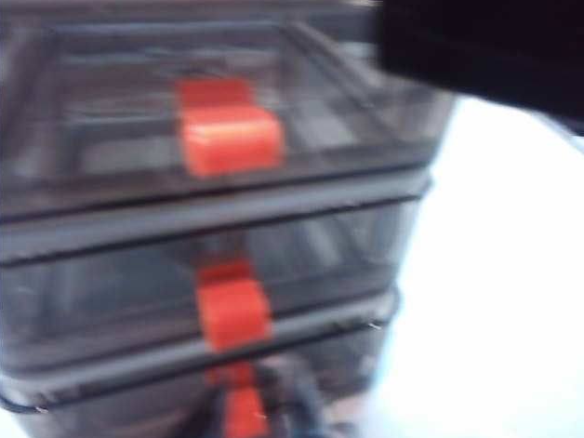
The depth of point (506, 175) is 13.4 inches.
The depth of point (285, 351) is 5.8 inches.
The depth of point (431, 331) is 8.2 inches.
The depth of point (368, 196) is 4.7 inches.
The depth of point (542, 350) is 7.9 inches.
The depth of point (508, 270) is 9.7 inches.
